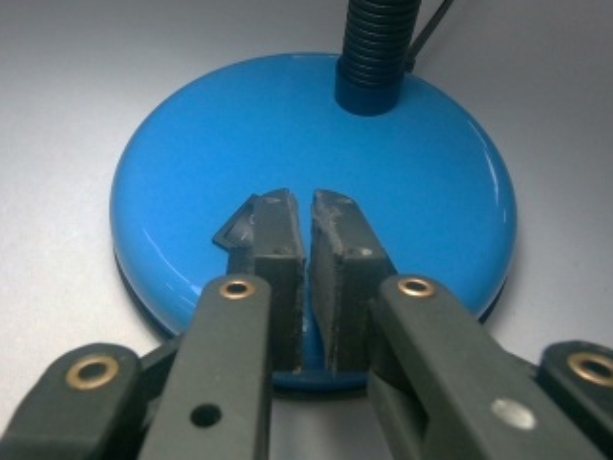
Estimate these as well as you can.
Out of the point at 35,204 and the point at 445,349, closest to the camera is the point at 445,349.
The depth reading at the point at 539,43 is 22.9cm.
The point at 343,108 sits 15.6cm from the camera.
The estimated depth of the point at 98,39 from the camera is 21.8cm.
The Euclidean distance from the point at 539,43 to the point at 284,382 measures 22.2cm.
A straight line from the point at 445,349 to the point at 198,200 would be 9.2cm long.
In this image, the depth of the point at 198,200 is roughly 13.0cm.
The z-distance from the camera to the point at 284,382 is 11.4cm.
